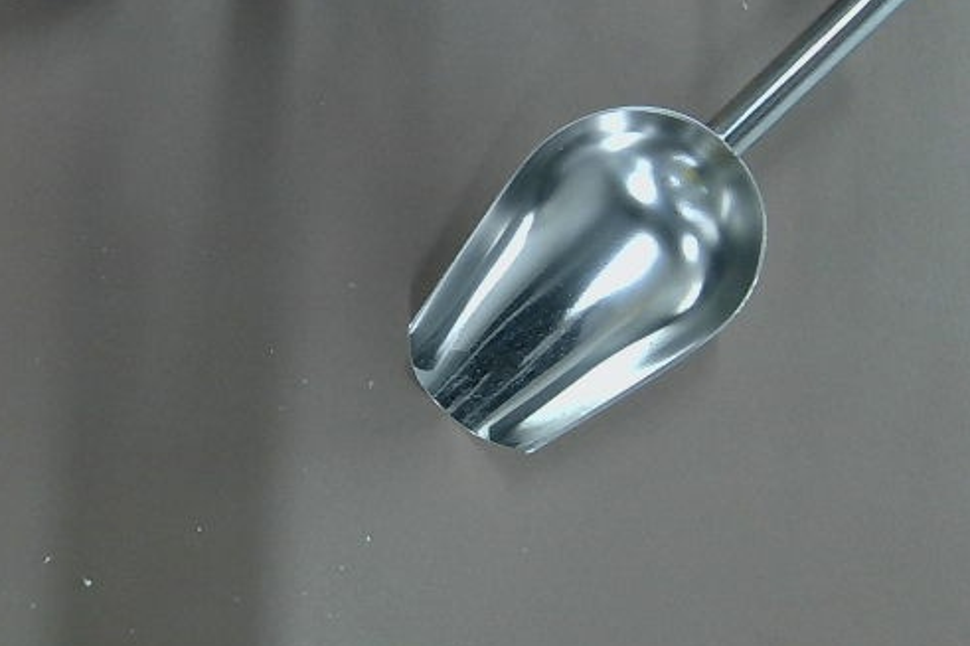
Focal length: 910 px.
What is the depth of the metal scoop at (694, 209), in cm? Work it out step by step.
Actual size ≈ 8.4 cm
Endpoints: (627, 106), (750, 295)
Apparent size = √((750 - 627)² + (295 - 106)²) = 225 px
Distance = focal length · actual size / apparent size = 910 · 8.4 / 225 = 34.0 cm
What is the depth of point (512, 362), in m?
0.36
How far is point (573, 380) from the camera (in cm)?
36.0
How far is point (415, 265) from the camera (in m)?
0.38
